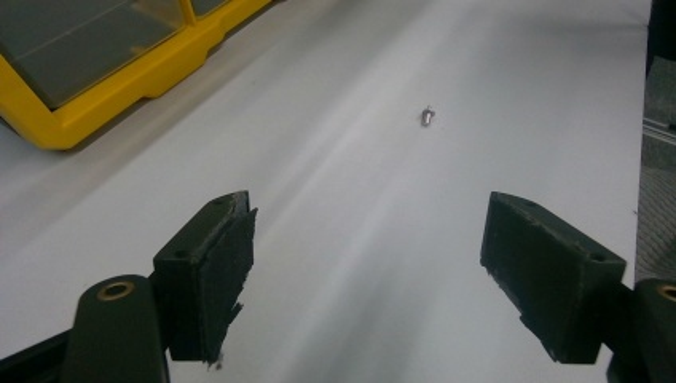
Q1. distance camera the spot at pixel column 469, row 358
A1. 17.0 centimeters

Q2. Please report the distance between the lens and the spot at pixel column 628, row 302.
A2. 6.7 centimeters

Q3. Is the spot at pixel column 290, row 319 at a shallower depth than the spot at pixel column 613, row 32?
A3. yes

Q4. Camera-to-spot at pixel column 337, row 32 range?
A4. 31.6 centimeters

Q5. Depth of the spot at pixel column 321, row 136 from the viewer?
A5. 24.6 centimeters

